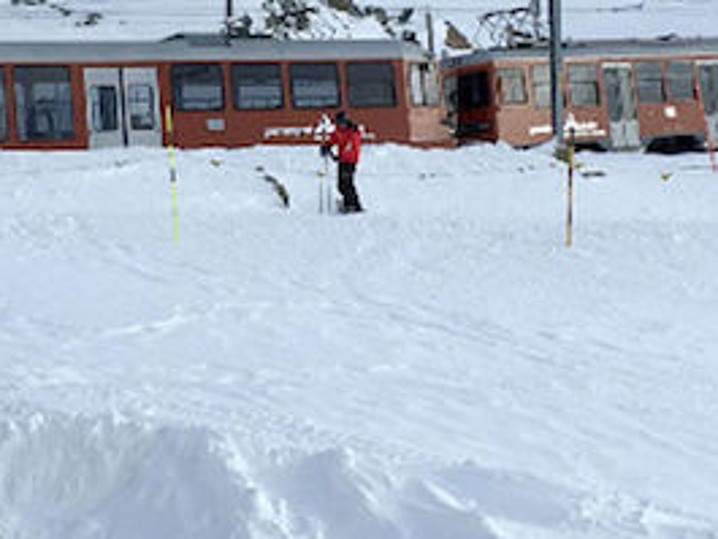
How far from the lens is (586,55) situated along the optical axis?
36302 mm

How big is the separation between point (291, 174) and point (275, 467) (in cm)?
1826

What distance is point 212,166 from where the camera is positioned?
25104 millimetres

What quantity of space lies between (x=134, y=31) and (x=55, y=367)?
5488 centimetres

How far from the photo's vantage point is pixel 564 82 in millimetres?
35835

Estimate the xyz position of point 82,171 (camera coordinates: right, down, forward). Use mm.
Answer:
(-4257, -1499, 23924)

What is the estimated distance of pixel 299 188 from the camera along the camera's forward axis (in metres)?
24.1

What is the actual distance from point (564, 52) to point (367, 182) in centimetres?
1219

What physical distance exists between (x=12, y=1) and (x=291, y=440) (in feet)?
221

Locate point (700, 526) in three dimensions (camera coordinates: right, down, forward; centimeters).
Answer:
(156, 117, 751)

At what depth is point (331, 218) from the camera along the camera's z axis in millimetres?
19478

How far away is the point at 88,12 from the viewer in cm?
7130

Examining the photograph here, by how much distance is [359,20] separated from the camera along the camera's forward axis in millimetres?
75315

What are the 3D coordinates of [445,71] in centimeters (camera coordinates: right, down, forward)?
(196, -455, 3610)

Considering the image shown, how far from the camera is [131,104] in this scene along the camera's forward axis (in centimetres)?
2944

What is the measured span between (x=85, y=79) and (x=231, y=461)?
23122mm

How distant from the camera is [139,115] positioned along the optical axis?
1160 inches
